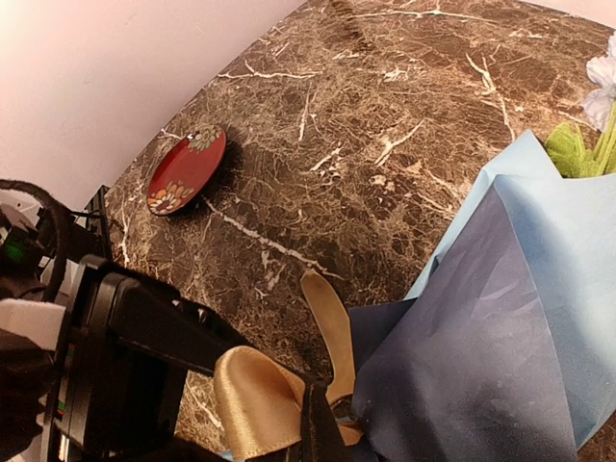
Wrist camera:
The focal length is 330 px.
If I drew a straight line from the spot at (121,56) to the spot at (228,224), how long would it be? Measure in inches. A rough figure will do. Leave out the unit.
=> 18
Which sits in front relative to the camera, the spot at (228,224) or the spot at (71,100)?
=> spot at (228,224)
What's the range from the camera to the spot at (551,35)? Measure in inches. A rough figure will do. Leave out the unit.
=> 11
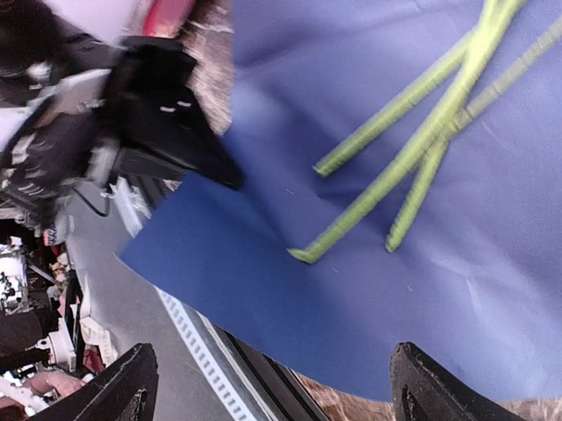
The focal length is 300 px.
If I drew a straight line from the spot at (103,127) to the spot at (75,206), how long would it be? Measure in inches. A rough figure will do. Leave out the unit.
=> 27
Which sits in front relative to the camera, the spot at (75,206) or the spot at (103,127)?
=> spot at (103,127)
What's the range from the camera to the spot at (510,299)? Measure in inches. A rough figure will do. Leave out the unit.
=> 5
